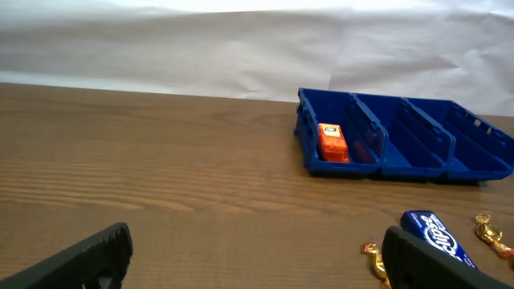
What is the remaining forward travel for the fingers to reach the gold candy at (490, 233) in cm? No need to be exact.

18 cm

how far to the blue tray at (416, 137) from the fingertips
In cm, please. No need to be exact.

44 cm

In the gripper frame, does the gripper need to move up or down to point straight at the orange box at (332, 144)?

Down

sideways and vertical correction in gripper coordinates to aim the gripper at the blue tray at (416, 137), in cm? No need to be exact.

Right: 25 cm; down: 11 cm

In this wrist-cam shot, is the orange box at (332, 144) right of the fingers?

Yes

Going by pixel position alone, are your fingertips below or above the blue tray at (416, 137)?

Below

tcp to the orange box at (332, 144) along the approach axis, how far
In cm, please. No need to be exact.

29 cm

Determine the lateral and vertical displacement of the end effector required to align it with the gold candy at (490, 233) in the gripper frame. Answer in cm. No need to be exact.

Right: 28 cm; down: 16 cm

